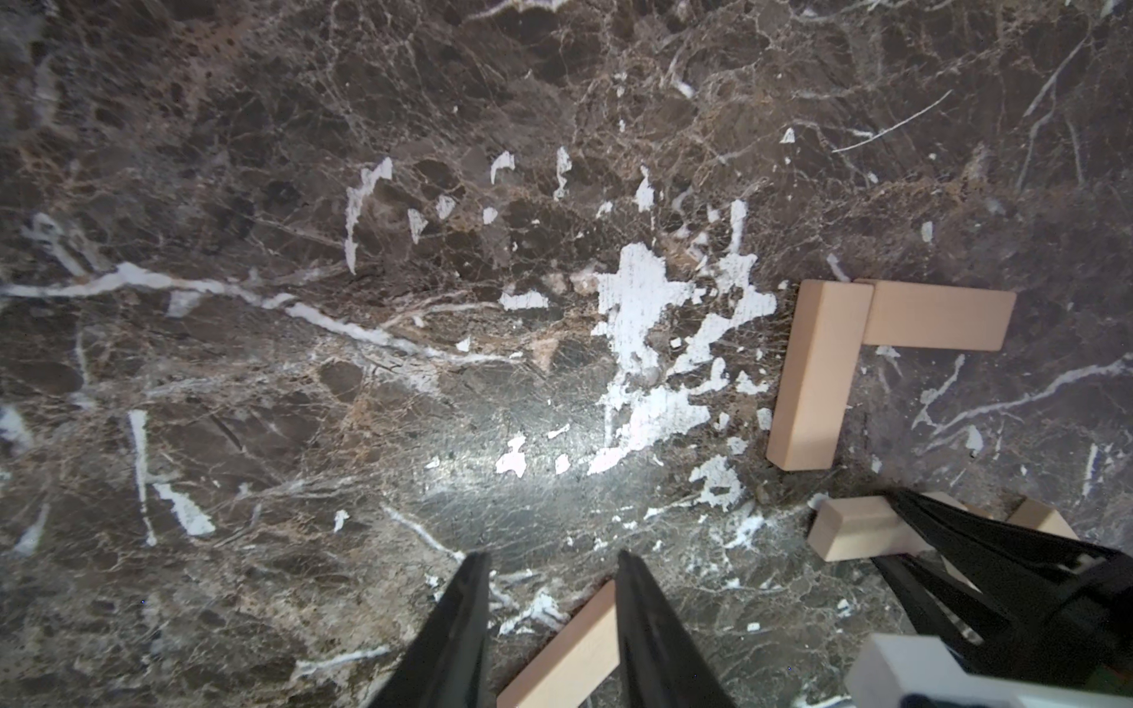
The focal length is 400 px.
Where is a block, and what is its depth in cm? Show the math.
Pixel: (832, 311)
Endpoints: (798, 470), (838, 282)
Apparent span = sqrt((838 - 798)^2 + (470 - 282)^2) = 192 px
Physical span ≈ 8.8 cm
Distance = focal length * physical span / apparent span = 400 * 8.8 / 192 = 18.3 cm
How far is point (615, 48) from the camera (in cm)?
15.5
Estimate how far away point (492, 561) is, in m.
0.20
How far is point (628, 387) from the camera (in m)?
0.19
